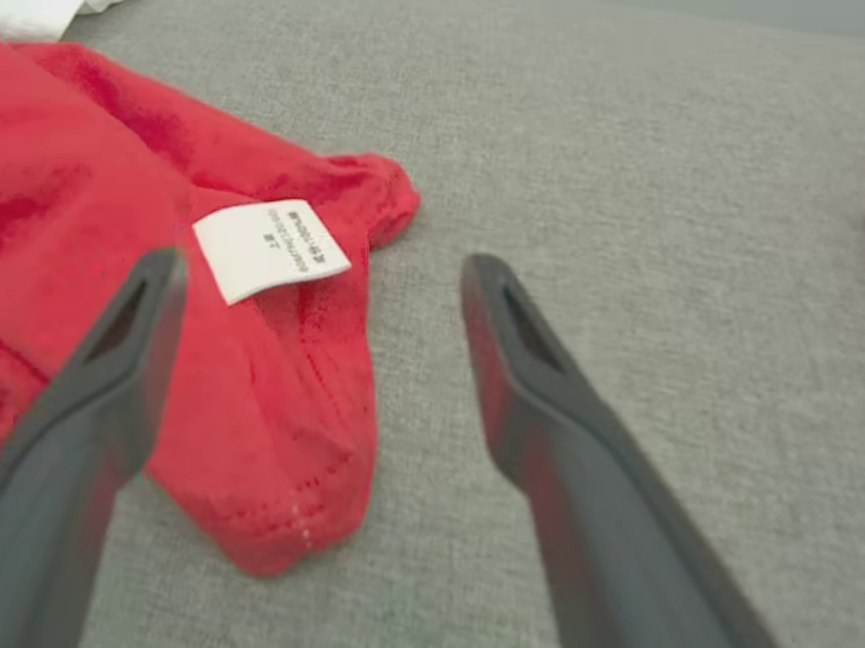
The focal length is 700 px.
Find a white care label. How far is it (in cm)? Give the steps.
Location: (267, 243)
Edge pixels: (207, 262), (326, 228)
Size in the image = √((326 − 207)² + (262 − 228)²) = 124 px
Actual size ≈ 3.0 cm
Distance from the camera = focal length × actual size ÷ size in the image = 700 × 3.0 ÷ 124 = 16.9 cm
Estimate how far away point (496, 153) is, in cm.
23.2
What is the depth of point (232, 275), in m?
0.155
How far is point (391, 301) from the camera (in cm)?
18.4
